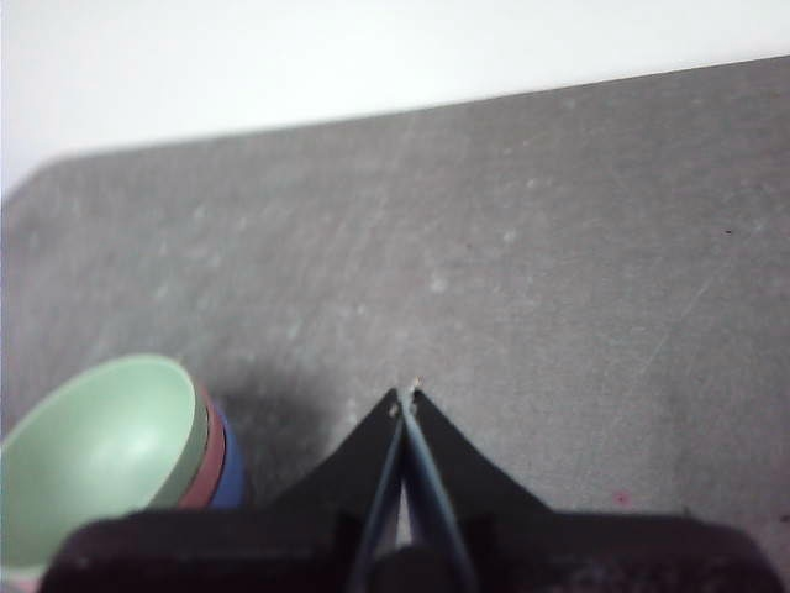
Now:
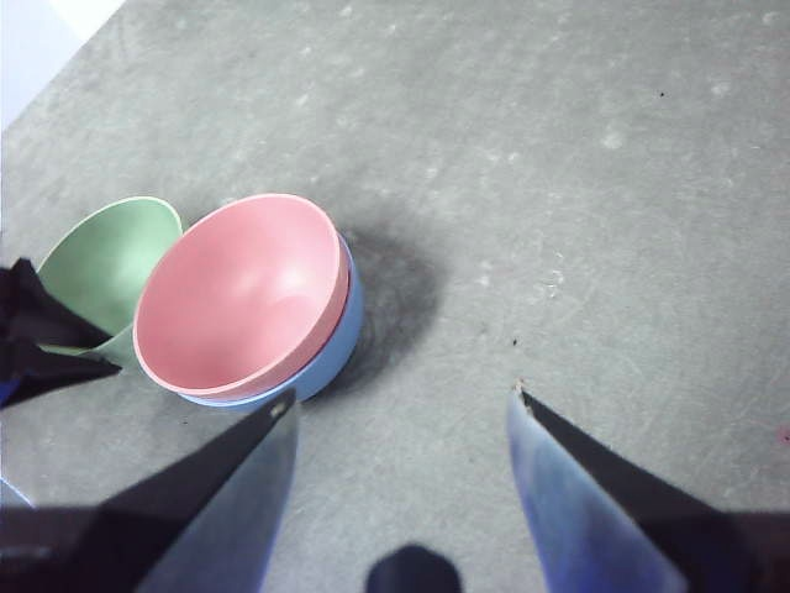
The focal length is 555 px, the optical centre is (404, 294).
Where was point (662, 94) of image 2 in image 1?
[468, 246]
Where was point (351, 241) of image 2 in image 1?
[222, 407]
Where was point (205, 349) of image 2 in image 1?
hidden
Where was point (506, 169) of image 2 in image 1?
[357, 320]
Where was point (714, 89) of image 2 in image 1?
[505, 237]
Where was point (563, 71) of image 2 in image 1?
[390, 238]
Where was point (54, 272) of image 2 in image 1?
out of view
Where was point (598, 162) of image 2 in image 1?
[430, 303]
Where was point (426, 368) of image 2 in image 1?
hidden
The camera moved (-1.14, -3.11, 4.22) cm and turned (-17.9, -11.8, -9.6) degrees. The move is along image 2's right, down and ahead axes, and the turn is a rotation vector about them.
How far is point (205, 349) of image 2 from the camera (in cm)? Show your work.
Same point in image 1: hidden, so can't triangulate
Estimated depth: about 39.3 cm
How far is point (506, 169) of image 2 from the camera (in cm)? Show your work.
Same point in image 1: (357, 320)
Lens distortion: small
Corrected for the turn = (357, 320) rotated by (17.9, 11.8, 9.6) degrees = (484, 144)
Shift in y = 144 - 169 = -25 px
Pixels from centre = 144 - 294 = -150 px
Depth = (focal length * move down - pixels from centre * move ahead) / shift = (555 * (-3.11) - (-150) * 4.22) / (-25) = (-1726.05 - (-633)) / (-25) = -1093.05 / (-25) = 43.7 cm
